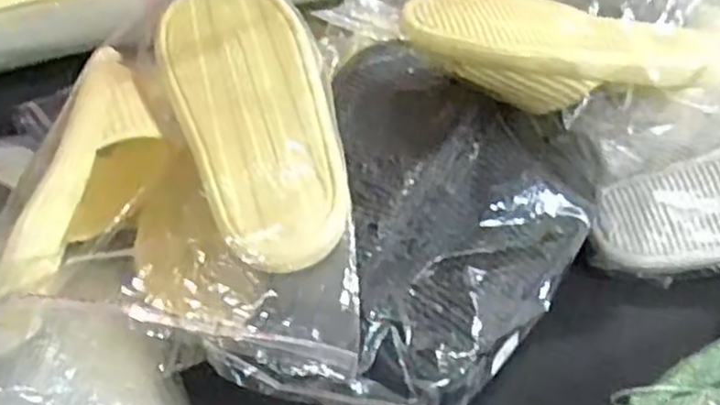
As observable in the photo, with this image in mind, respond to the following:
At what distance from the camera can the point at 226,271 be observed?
1.197 feet

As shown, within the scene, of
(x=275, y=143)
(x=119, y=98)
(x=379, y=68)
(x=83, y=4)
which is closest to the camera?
(x=275, y=143)

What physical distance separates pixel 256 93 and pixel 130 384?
21.0cm

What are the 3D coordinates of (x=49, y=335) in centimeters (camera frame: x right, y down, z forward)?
(-19.3, 8.3, 45.0)

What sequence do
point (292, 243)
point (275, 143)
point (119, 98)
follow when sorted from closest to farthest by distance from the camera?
point (292, 243), point (275, 143), point (119, 98)

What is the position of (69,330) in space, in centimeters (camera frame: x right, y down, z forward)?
(-18.2, 8.0, 45.3)

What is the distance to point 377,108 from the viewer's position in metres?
0.557

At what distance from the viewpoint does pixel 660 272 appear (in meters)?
0.577

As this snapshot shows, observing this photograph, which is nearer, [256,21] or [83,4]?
[256,21]

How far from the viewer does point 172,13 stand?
1.875ft

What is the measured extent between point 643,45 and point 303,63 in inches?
9.03

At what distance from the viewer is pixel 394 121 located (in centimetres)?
54.8

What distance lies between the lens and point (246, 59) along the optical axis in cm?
53.0

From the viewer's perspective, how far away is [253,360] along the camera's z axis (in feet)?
1.408

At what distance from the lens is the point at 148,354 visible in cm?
44.2

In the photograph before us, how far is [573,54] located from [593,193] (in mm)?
133

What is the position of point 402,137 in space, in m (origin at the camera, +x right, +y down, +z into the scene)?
(0.032, -0.047, 0.537)

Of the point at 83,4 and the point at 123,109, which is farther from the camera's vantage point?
the point at 83,4

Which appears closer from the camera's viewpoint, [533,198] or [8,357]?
[8,357]

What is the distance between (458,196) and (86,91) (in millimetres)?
275

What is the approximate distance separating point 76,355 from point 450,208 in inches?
10.62

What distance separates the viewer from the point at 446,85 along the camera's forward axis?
1.906 ft

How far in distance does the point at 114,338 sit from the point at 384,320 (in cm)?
16.9
